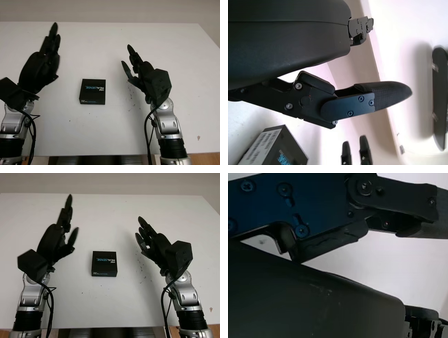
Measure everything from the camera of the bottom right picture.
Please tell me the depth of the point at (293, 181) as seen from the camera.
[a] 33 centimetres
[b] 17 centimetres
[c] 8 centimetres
c
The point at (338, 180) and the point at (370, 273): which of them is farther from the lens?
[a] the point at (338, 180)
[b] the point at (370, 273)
b
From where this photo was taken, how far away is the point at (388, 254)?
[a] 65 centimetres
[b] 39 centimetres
b
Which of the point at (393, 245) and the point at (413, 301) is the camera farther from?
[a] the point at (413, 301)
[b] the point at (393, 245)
a
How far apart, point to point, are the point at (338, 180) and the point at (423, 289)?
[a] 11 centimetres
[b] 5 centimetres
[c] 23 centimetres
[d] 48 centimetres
d
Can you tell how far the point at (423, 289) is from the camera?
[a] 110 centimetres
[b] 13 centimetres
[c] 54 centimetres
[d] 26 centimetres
c
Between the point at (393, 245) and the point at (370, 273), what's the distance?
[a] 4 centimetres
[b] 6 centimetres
b
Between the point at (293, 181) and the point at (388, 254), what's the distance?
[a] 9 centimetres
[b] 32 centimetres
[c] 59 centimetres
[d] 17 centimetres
b
